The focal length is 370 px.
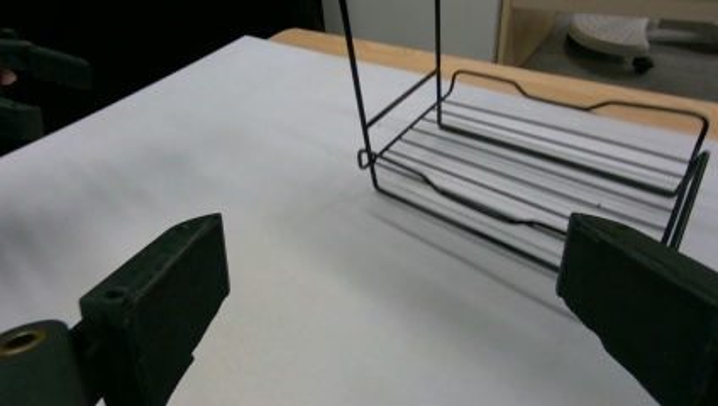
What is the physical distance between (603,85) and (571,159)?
0.168 meters

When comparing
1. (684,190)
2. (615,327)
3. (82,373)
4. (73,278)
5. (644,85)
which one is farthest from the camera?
(644,85)

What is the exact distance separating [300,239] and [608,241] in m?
0.241

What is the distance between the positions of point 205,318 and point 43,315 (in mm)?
297

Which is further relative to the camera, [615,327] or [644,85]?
[644,85]

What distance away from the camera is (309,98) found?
0.459 meters

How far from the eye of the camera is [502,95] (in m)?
0.397

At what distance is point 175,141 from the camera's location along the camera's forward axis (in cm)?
43.7

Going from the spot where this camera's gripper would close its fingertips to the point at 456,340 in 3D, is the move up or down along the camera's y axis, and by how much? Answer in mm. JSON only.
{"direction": "down", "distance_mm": 77}

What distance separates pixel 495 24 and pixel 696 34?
95.1cm

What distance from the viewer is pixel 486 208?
0.284 meters

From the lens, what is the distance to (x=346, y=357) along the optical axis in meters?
0.223

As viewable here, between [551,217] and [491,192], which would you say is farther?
[491,192]

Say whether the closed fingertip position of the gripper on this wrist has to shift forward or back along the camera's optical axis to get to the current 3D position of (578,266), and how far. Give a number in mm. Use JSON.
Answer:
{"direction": "back", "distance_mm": 25}

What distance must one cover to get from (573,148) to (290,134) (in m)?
0.279

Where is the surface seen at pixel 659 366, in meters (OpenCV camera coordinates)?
(0.056, 0.031, 0.068)

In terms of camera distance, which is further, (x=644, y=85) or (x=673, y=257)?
(x=644, y=85)

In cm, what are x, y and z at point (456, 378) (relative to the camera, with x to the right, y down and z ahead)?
(5.5, 9.9, 20.5)

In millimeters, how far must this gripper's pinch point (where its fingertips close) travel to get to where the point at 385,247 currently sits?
168

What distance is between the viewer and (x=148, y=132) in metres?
0.463

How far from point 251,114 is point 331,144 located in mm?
136

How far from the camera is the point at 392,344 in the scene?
22.5cm

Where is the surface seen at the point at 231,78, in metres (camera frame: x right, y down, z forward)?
(-0.187, -0.183, 0.540)

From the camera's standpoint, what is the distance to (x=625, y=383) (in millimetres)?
191

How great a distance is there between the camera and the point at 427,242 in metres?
0.275

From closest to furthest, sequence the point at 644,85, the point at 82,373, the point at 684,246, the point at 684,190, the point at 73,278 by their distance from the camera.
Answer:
the point at 82,373, the point at 684,246, the point at 684,190, the point at 73,278, the point at 644,85

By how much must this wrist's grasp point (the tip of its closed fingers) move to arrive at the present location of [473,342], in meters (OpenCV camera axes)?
(0.059, 0.077, 0.105)
